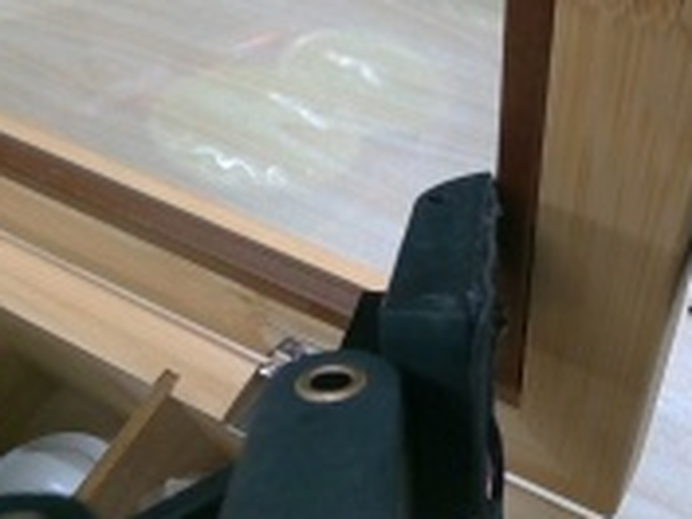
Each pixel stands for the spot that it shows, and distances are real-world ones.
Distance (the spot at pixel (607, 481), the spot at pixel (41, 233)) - 118 mm
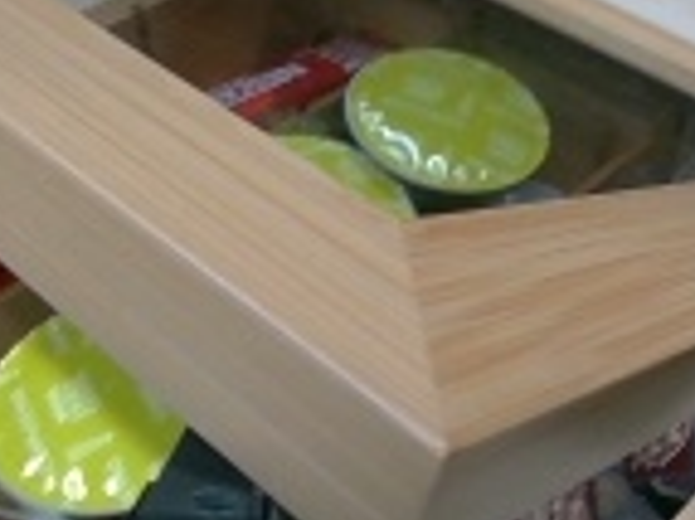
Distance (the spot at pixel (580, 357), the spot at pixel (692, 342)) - 17 mm
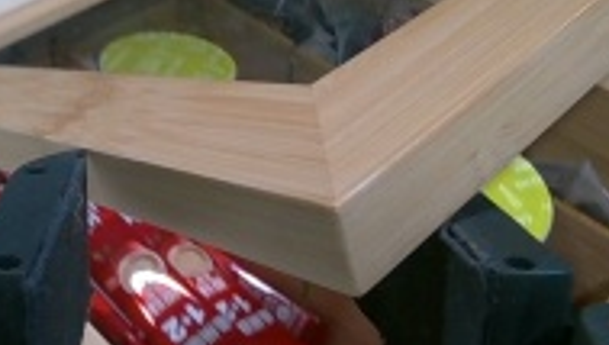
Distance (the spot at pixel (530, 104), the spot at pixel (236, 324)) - 136 mm
